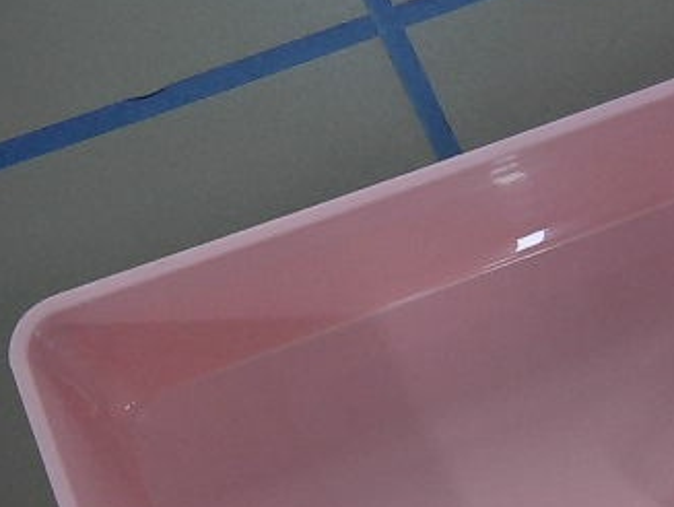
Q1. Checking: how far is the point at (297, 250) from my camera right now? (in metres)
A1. 0.26 metres

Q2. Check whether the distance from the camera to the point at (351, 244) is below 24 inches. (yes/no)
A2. yes

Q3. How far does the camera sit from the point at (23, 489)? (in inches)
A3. 12 inches

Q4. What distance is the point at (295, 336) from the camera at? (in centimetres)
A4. 33 centimetres

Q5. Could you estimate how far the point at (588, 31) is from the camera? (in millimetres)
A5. 381 millimetres

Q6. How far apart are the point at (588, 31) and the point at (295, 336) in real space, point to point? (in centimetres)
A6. 17 centimetres

